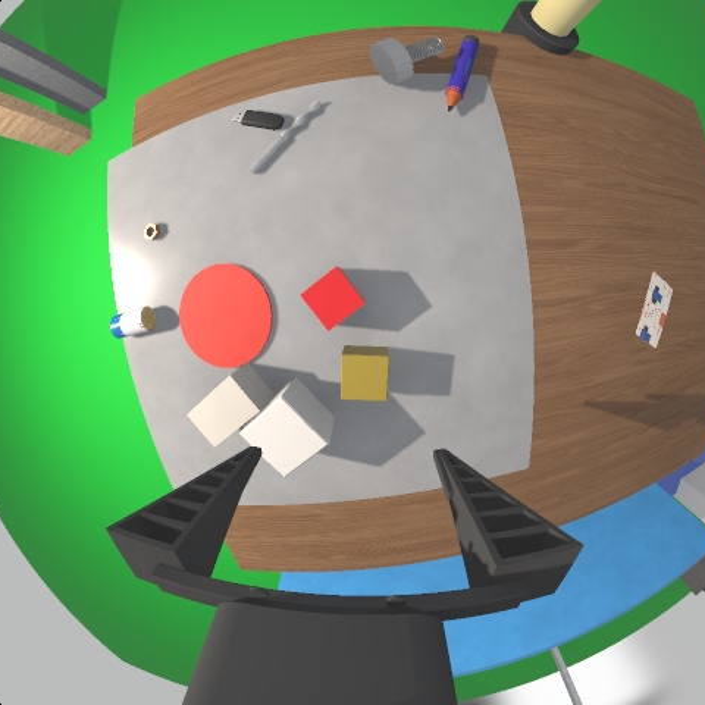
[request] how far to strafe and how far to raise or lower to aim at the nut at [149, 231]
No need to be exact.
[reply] Left: 9 inches, up: 5 inches
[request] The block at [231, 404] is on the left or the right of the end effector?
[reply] Left
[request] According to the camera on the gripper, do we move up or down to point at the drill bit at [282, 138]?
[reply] Up
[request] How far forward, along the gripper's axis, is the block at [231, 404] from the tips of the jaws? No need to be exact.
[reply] 4 inches
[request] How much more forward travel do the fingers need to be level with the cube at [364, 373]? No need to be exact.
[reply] 5 inches
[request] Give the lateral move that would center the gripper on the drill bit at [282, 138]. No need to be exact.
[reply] Left: 3 inches
